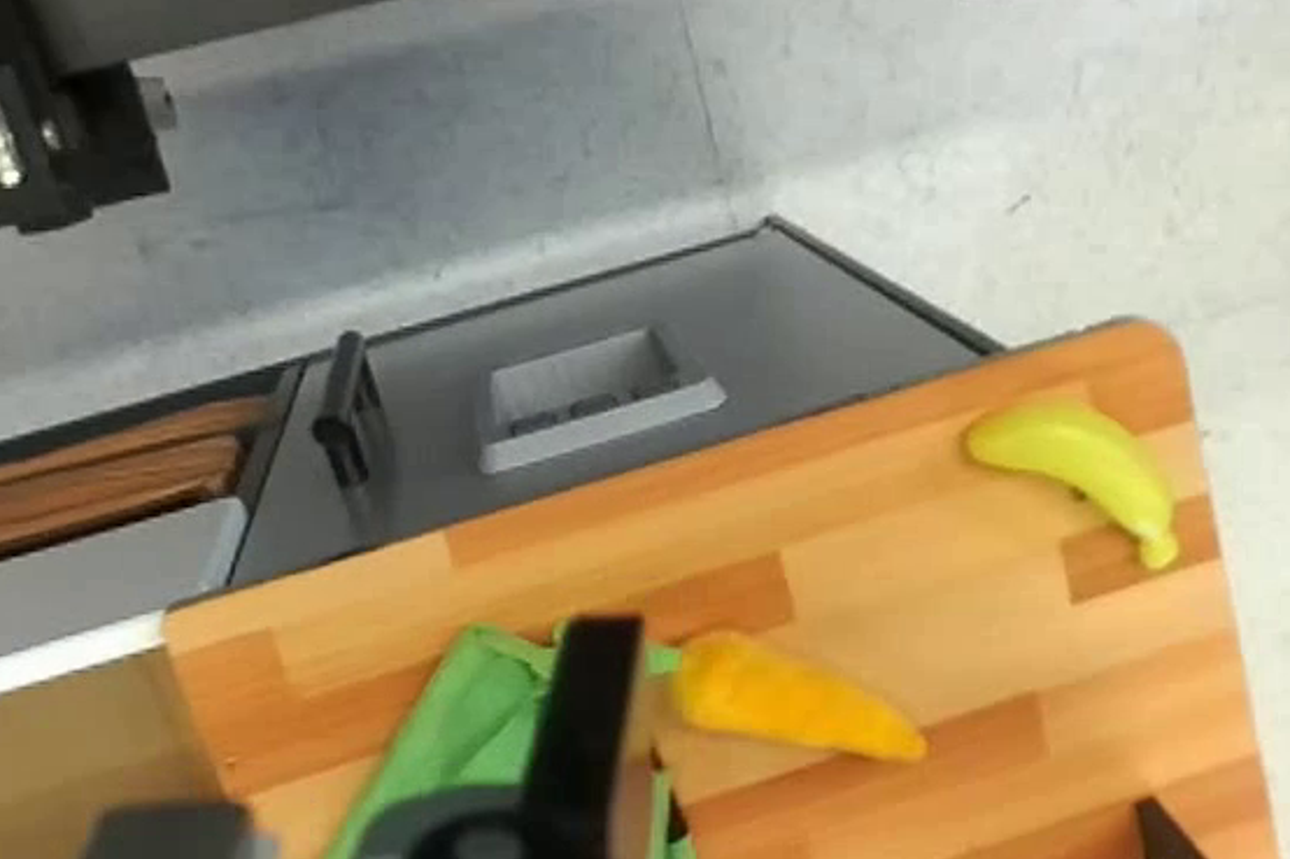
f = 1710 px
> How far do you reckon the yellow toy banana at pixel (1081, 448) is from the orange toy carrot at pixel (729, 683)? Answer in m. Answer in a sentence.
A string stretched from the yellow toy banana at pixel (1081, 448) to the orange toy carrot at pixel (729, 683) would measure 0.156 meters.
